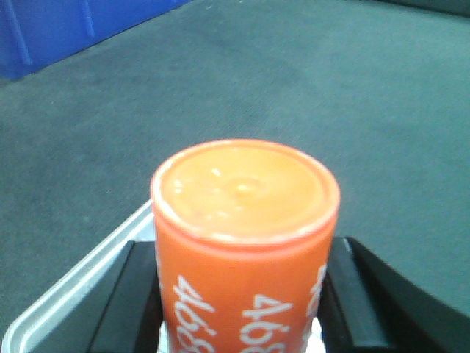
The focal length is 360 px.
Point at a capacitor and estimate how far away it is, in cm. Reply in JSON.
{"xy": [247, 243], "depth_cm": 6.7}
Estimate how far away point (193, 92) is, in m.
0.422
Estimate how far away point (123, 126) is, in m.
0.361
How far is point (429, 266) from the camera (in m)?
0.255
